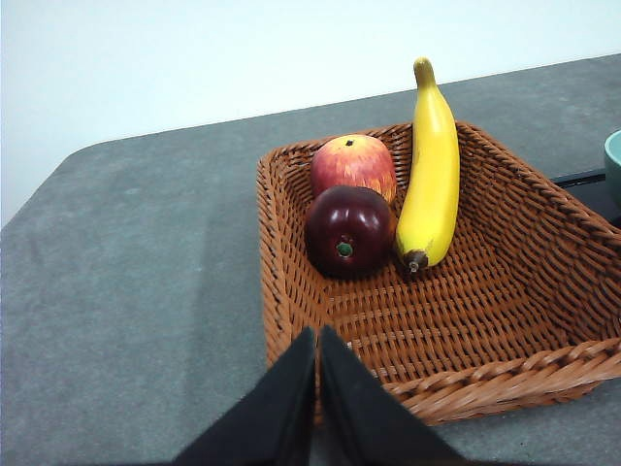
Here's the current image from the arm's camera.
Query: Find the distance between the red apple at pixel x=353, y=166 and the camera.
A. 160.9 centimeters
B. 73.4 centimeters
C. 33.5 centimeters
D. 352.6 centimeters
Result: C
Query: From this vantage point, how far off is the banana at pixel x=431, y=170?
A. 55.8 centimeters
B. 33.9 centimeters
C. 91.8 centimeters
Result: B
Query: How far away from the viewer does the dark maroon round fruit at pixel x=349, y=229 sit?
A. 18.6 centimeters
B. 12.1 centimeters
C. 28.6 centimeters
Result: C
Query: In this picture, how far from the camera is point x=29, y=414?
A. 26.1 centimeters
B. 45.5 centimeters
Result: A
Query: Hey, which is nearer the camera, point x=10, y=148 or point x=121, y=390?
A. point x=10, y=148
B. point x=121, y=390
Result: B
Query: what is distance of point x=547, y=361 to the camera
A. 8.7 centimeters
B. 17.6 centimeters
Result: B
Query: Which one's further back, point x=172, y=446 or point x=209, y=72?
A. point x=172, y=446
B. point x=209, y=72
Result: B
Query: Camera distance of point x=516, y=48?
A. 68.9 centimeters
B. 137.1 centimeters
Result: A
